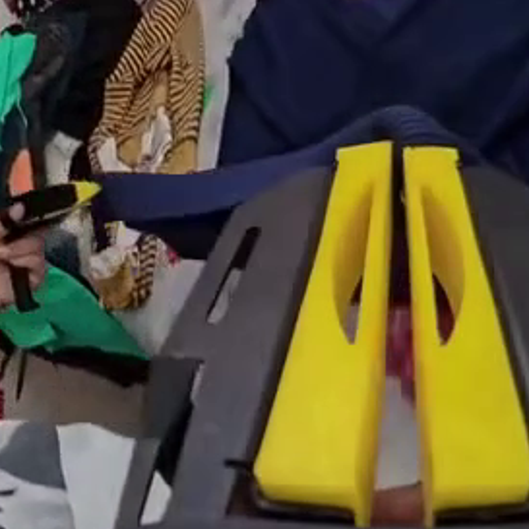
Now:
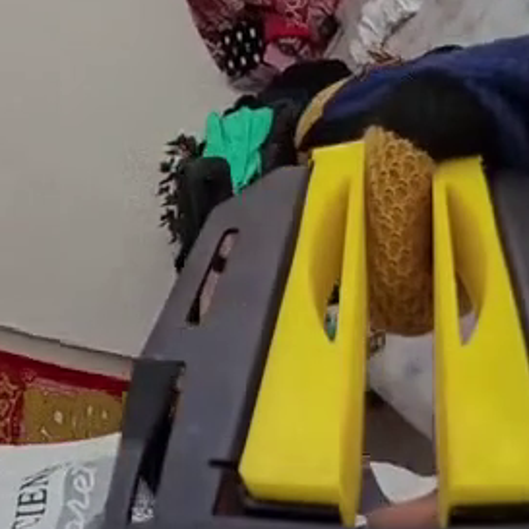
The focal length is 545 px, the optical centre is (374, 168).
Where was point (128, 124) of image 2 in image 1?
out of view
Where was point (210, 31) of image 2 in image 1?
out of view
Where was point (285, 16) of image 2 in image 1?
out of view
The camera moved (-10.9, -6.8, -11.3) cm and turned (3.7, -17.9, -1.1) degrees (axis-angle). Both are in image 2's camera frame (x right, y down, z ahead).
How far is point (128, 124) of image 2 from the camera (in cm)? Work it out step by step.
Match in image 1: out of view, so can't triangulate
Depth by eye ≈ 217.3 cm
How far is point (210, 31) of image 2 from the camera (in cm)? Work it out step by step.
Match in image 1: out of view, so can't triangulate
Depth by eye ≈ 217.8 cm
